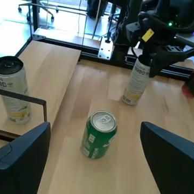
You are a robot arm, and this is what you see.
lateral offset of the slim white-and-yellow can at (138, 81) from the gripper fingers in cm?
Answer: right 15.7 centimeters
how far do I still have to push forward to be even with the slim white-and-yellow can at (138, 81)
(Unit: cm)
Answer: around 37.5 centimeters
